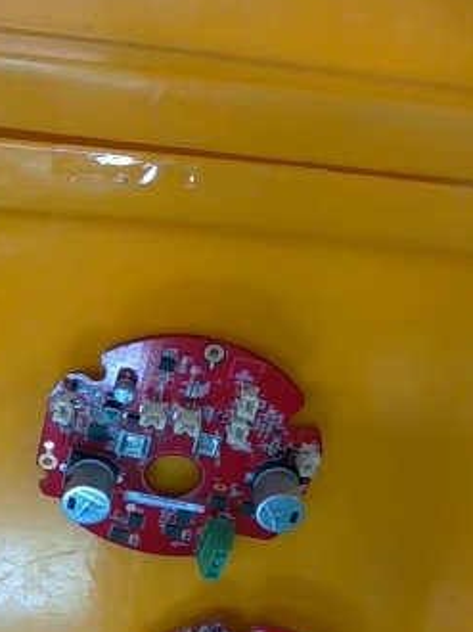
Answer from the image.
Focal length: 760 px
Operator: Which of these two is further from the camera: the round red circuit boards at pixel 171,443, the surface at 232,219?
Robot: The round red circuit boards at pixel 171,443.
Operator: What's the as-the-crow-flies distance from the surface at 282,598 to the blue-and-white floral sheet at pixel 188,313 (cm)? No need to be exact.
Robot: I don't see the blue-and-white floral sheet anywhere in the frame.
